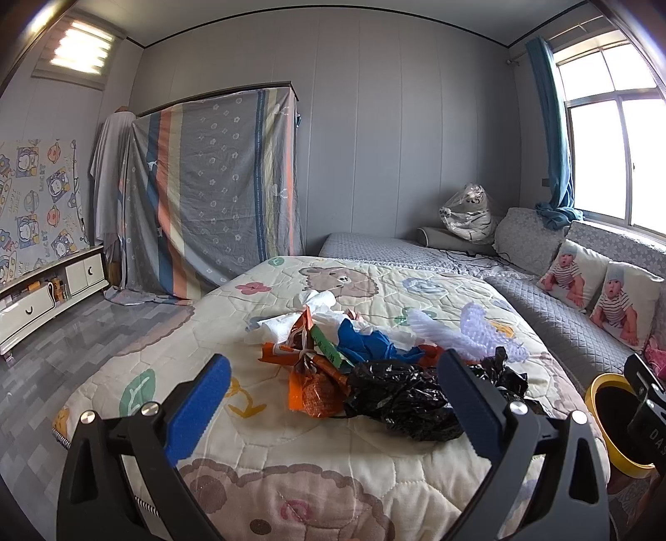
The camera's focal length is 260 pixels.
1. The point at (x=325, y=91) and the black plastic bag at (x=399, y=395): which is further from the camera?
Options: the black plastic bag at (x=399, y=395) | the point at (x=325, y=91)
the point at (x=325, y=91)
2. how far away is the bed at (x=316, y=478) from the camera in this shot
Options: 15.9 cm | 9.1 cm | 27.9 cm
15.9 cm
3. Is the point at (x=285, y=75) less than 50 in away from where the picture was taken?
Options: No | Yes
No
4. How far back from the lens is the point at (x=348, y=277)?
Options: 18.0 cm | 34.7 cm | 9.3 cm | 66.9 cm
66.9 cm
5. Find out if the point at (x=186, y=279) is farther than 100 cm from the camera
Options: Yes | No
Yes
